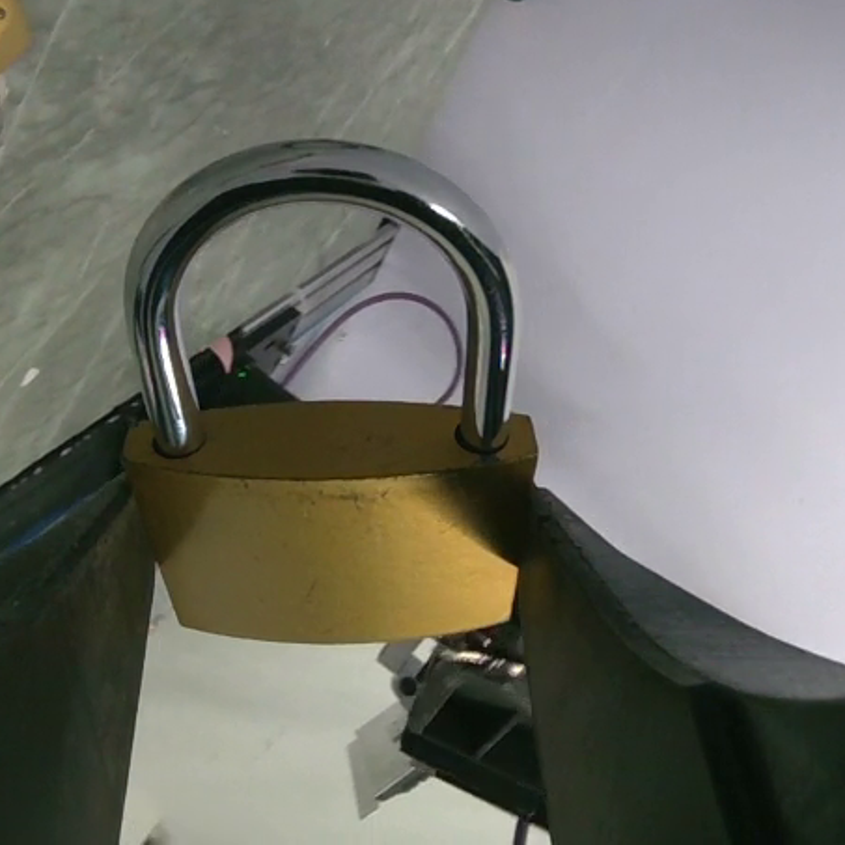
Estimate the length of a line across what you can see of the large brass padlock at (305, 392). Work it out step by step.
Real size ≈ 5.4 cm
Edges: (142, 392), (510, 392)
Size in pixels = 510 - 142 = 368 px
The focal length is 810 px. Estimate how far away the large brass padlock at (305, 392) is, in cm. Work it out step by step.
Depth = focal length · real size / size in pixels = 810 · 5.4 / 368 = 11.9 cm
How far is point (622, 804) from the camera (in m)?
0.083
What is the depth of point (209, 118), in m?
0.351
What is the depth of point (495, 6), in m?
0.657
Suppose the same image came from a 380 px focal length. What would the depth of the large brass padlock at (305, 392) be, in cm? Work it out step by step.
Depth = focal length · real size / size in pixels = 380 · 5.4 / 368 = 5.6 cm
